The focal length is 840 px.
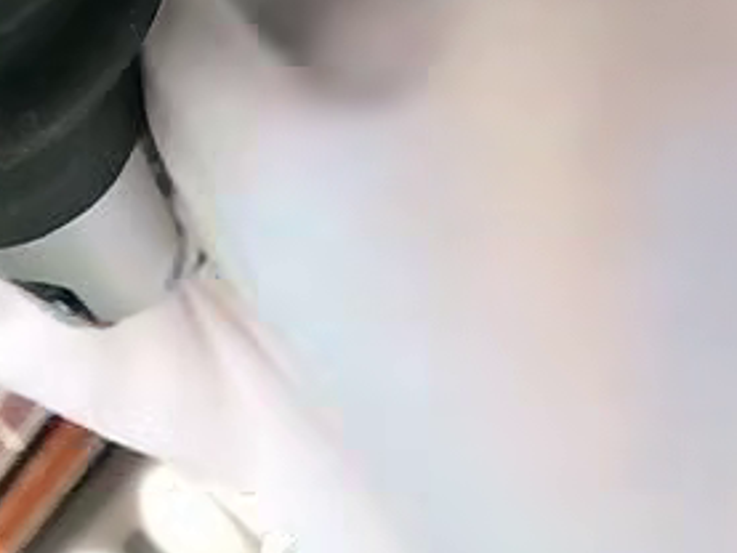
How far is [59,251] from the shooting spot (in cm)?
8.1

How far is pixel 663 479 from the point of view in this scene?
0.291 feet

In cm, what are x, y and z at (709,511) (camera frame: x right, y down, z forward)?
(3.1, 2.2, 8.8)

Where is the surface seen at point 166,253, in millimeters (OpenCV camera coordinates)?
(-24, -3, 98)

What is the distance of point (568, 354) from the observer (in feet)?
0.288

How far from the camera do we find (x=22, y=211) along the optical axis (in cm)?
7.2

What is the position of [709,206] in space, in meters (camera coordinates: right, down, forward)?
(0.030, -0.007, 0.083)

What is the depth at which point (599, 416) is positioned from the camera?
0.089 m

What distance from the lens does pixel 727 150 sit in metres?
0.083

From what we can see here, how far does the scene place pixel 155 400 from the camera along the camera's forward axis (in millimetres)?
111

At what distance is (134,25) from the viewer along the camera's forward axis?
0.221ft

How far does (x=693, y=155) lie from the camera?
0.083 meters
